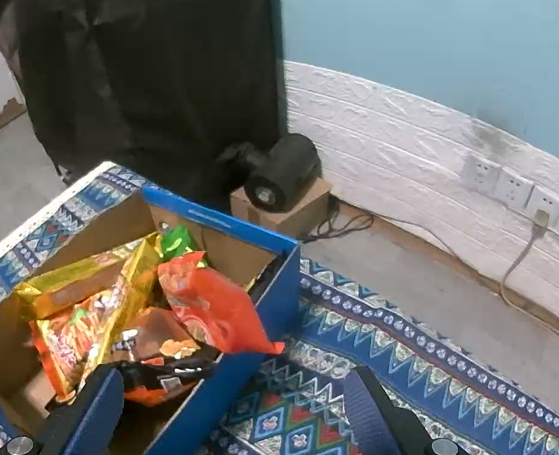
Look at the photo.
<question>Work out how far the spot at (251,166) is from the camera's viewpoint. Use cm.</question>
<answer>92.9 cm</answer>
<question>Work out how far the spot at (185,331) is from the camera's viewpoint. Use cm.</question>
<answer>28.4 cm</answer>
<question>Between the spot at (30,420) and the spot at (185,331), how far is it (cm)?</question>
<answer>22.8 cm</answer>
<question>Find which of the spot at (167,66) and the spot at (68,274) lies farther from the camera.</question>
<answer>the spot at (167,66)</answer>
